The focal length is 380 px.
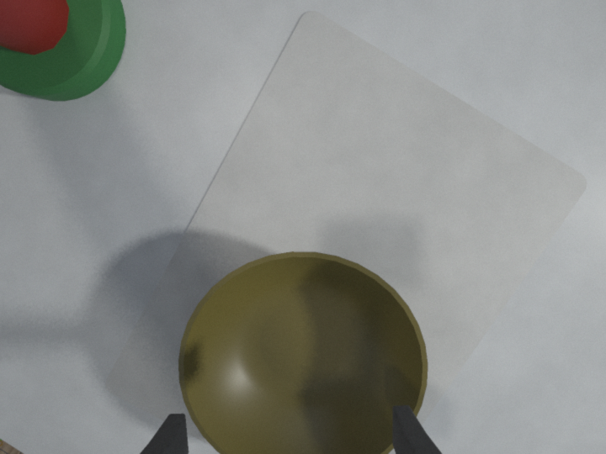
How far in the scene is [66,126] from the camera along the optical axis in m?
0.237

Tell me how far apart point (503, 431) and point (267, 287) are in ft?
0.640

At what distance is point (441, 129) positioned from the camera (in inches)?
9.16

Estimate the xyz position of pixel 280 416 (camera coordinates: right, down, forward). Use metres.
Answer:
(-0.015, 0.125, 0.248)

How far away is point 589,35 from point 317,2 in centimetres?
16.3

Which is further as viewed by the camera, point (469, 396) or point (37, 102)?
point (469, 396)

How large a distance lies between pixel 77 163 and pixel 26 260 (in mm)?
75

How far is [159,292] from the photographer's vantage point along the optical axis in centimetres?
25.1

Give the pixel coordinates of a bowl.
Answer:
[301,358]

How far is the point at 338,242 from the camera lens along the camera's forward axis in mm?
244

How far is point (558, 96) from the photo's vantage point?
0.753 ft

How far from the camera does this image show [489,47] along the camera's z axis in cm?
22.6

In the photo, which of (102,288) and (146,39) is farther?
(102,288)

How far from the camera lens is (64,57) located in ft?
0.693

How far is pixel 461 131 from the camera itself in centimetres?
23.3

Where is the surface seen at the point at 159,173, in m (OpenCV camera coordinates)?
(-0.092, -0.034, 0.241)

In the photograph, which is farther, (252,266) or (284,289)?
(284,289)

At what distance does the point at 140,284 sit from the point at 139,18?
16.6 centimetres
